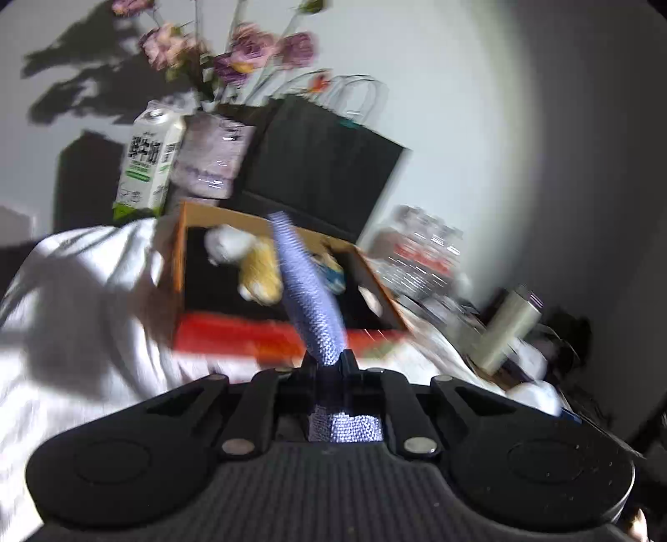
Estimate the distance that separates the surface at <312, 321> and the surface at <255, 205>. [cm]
Between the surface at <312, 321> and the surface at <255, 205>, the distance is 46 centimetres.
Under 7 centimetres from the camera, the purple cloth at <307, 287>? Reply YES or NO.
NO.
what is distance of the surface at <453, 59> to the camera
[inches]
The surface at <453, 59> lies at roughly 21 inches from the camera.
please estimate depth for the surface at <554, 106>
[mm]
The surface at <554, 106> is at a depth of 597 millimetres.
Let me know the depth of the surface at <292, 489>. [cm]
From where the picture was taken, the surface at <292, 489> is about 5 centimetres away.
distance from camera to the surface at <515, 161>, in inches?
The surface at <515, 161> sits 26 inches from the camera.
